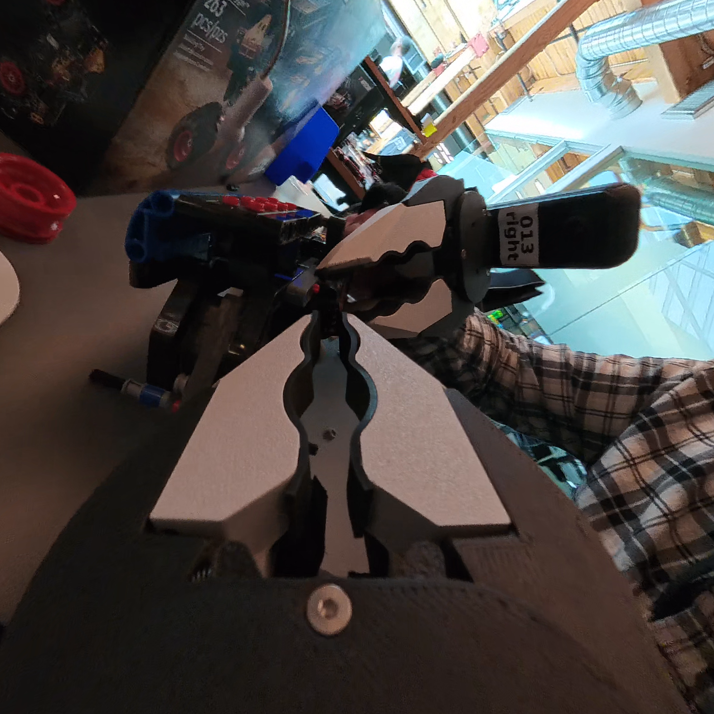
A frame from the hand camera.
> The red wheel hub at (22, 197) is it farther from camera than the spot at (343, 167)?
No.
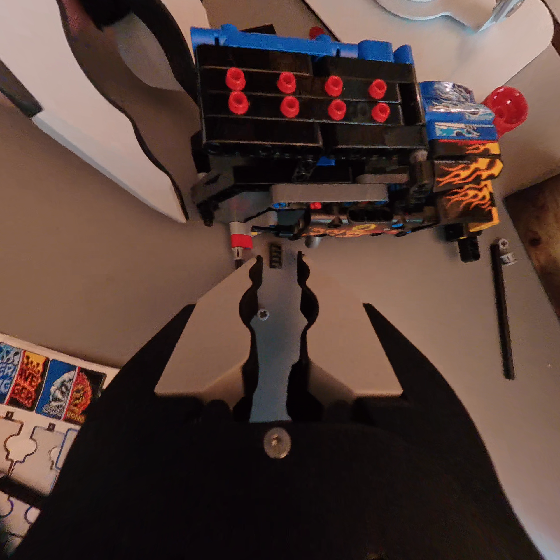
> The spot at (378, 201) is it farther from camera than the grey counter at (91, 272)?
No.
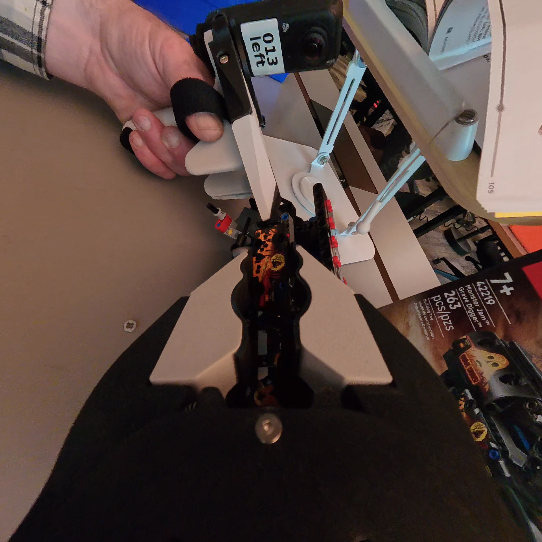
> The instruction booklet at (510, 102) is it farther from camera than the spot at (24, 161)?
No.
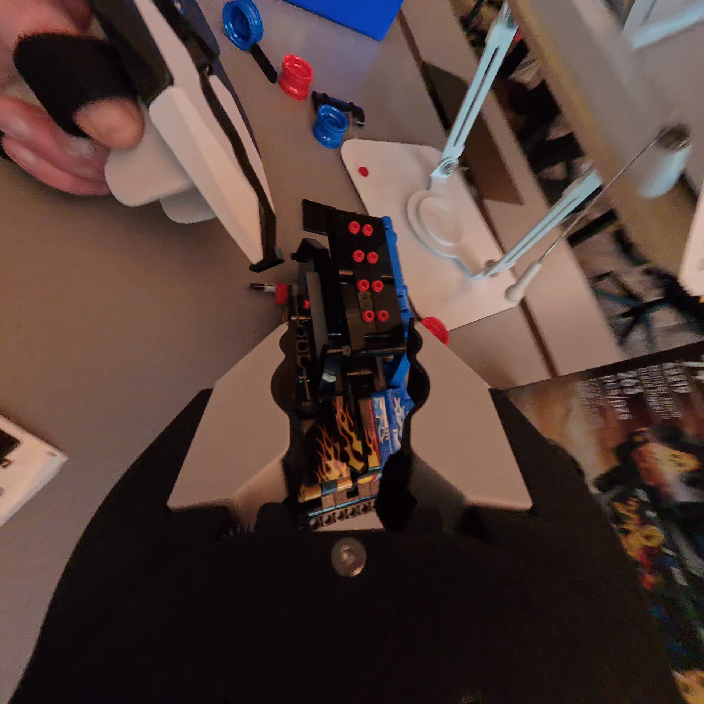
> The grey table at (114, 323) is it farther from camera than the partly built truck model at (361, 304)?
Yes.
